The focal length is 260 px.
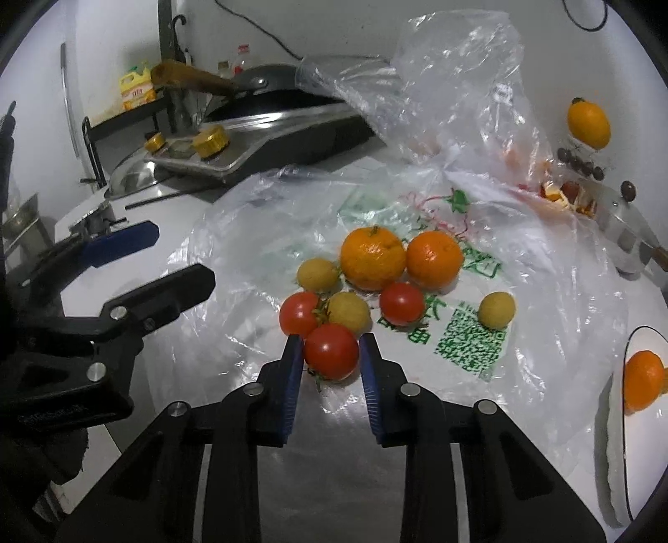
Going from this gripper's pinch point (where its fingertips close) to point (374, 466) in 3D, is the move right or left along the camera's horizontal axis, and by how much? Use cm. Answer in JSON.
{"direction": "right", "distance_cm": 1.9}

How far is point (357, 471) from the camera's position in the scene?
0.296ft

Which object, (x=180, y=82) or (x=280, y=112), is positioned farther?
(x=280, y=112)

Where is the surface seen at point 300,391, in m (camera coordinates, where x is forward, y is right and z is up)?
(0.123, -0.015, -0.061)

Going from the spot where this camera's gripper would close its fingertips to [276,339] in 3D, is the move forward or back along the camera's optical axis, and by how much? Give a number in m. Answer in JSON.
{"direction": "forward", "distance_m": 0.019}

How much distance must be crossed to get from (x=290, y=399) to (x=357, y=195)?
0.643ft

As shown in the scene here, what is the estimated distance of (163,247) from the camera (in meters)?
0.232

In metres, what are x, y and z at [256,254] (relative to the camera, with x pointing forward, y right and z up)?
(0.200, -0.059, 0.015)

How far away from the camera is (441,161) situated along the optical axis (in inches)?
7.89

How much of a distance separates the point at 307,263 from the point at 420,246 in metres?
0.074

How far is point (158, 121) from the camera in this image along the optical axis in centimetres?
79.9

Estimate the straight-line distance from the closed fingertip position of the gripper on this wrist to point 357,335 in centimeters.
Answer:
1.6

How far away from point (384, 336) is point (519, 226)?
0.509 ft

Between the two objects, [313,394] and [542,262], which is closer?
[313,394]

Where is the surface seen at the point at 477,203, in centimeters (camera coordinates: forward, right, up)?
(18.4, 12.3, 5.8)

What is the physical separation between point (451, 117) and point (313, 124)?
0.164 meters

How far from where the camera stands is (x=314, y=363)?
11.3cm

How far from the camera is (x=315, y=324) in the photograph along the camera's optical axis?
134 mm

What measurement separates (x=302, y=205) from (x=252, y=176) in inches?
2.10

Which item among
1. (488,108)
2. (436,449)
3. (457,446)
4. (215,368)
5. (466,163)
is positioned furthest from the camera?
(488,108)

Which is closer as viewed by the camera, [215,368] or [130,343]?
[130,343]

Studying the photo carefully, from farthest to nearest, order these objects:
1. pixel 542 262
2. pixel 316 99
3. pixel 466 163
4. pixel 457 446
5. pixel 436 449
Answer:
pixel 316 99, pixel 466 163, pixel 542 262, pixel 457 446, pixel 436 449

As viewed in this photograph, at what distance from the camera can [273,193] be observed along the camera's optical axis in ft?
0.642

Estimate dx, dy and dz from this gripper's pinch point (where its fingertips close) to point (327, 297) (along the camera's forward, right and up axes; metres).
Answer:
(0.041, -0.003, 0.020)

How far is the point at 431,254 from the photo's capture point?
0.508 feet

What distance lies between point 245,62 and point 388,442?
0.828 m

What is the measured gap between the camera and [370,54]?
43.6cm
